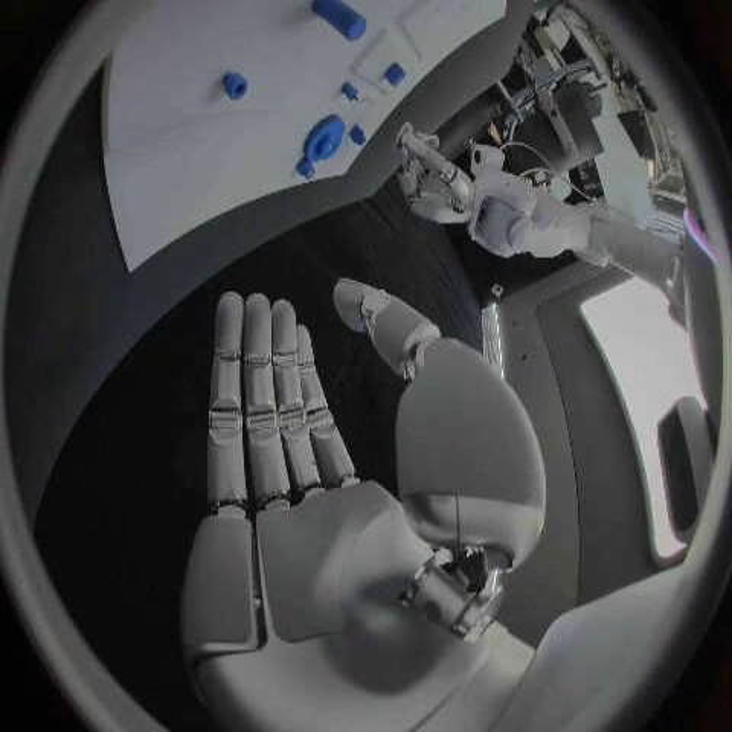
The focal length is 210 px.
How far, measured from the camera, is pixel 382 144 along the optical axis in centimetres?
35.5

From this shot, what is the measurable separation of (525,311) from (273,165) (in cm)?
271.7

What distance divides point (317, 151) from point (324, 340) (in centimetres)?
52.1

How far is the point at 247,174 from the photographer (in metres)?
0.164

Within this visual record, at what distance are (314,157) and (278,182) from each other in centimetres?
5.5

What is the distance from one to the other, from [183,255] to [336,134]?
0.222 metres

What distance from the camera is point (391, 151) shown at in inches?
16.79

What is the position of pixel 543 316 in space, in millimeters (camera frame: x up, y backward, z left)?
(412, -1628, -1929)

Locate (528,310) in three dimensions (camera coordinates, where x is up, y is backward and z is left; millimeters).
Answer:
(517, -1901, -1972)

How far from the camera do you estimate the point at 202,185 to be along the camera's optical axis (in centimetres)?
12.3

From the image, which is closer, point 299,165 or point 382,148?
point 299,165

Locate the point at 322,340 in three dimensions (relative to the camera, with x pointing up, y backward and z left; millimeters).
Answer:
(68, -692, 127)

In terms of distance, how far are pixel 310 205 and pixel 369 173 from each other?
0.218 m

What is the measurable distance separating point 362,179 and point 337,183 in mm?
126

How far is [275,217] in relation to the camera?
0.310m

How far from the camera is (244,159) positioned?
0.467 feet

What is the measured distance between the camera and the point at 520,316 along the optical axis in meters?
1.969

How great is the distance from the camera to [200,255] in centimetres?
21.0

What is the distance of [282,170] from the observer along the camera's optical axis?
8.11 inches
